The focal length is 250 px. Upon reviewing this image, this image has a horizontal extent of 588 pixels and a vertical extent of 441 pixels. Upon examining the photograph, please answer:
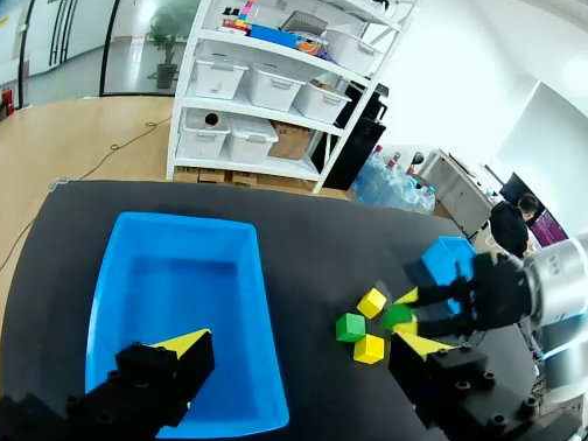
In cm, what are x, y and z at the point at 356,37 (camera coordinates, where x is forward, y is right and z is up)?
(112.2, 35.2, 109.1)

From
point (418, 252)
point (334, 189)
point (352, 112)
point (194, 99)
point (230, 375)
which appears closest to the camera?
point (230, 375)

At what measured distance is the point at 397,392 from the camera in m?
0.262

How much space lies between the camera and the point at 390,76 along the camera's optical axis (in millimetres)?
1805

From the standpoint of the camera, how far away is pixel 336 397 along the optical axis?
0.780ft

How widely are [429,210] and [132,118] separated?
9.123ft

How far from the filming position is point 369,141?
5.866 feet

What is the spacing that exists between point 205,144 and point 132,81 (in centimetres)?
196.0

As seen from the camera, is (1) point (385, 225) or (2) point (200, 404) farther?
(1) point (385, 225)

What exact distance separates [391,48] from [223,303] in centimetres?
163.6

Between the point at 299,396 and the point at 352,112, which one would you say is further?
the point at 352,112

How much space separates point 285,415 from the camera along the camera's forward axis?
0.152 m

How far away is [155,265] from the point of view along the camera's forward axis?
0.277m

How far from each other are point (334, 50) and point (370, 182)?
1077mm

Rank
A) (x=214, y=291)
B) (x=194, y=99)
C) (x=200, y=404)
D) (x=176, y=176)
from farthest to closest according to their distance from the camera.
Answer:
(x=176, y=176)
(x=194, y=99)
(x=214, y=291)
(x=200, y=404)

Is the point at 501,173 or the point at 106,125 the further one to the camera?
the point at 501,173

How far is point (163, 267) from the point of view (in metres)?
0.280

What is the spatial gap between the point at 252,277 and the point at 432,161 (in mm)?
2943

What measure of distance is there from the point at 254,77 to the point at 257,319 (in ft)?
4.621

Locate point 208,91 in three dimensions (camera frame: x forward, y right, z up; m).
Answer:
(1.199, -0.484, 0.740)

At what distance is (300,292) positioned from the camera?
33.8cm

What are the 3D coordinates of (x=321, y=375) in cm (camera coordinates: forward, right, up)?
(25.5, 3.3, -18.7)

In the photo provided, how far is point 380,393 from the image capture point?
0.839ft
